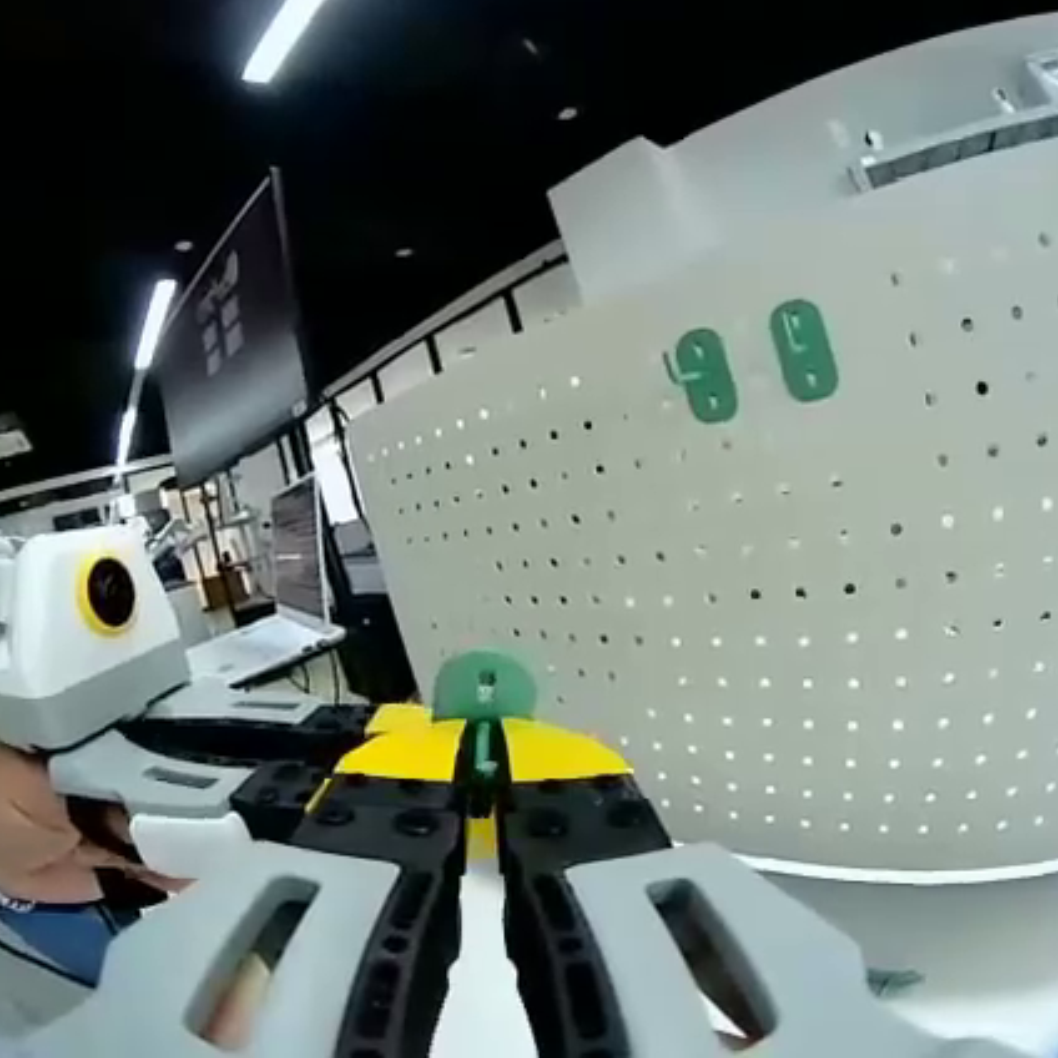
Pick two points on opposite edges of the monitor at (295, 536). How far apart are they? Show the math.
True span ≈ 22.6 cm
Edges: (292, 486), (302, 613)
Span in pixels = √((302 - 292)² + (613 - 486)²) = 127 px
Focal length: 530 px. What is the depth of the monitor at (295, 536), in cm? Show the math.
Depth = focal length · true span / span in pixels = 530 · 22.6 / 127 = 94.3 cm
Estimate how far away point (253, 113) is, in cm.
182.0
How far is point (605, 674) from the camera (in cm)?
31.5
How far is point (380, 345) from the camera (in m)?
5.01
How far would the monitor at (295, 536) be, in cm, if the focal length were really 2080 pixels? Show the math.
Depth = focal length · true span / span in pixels = 2080 · 22.6 / 127 = 370.1 cm
